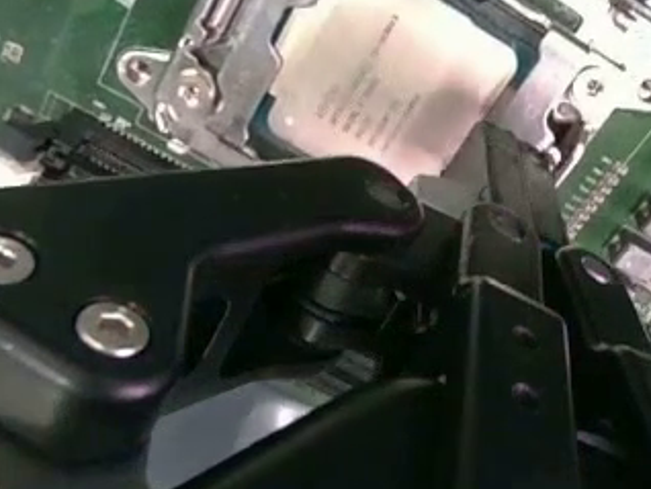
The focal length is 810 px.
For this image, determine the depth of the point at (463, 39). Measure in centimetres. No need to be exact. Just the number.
16
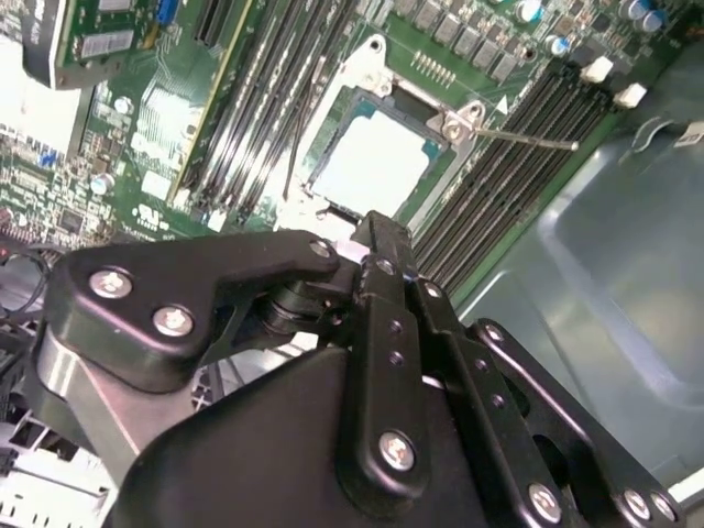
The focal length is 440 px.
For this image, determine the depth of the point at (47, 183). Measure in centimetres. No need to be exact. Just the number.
23
